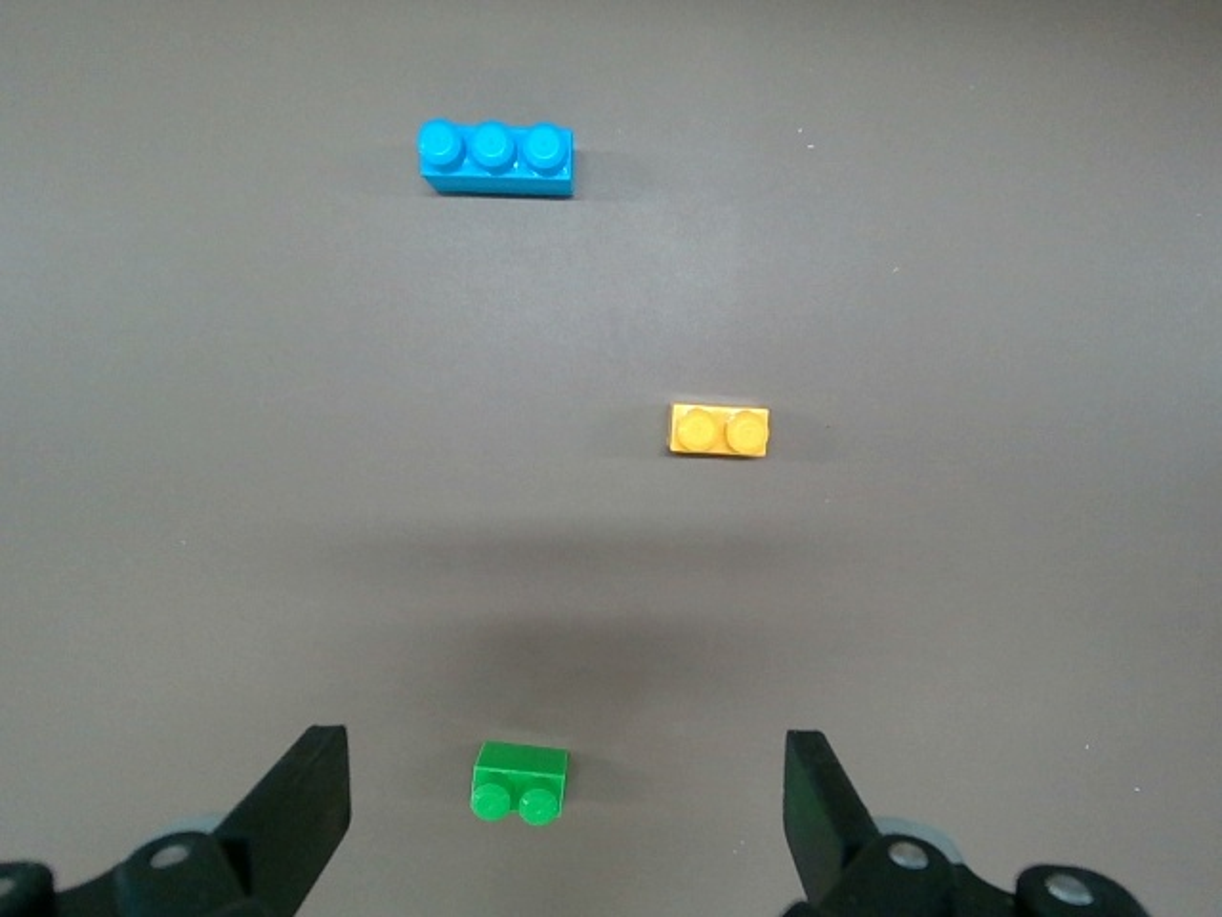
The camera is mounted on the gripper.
Input: Would pushing the blue brick at <489, 157> toward the yellow block at <701, 428> send it rightward in this image?
Output: yes
Input: After a horizontal flip of the image, would the blue brick at <489, 157> sit on the left side of the yellow block at <701, 428>?
Output: no
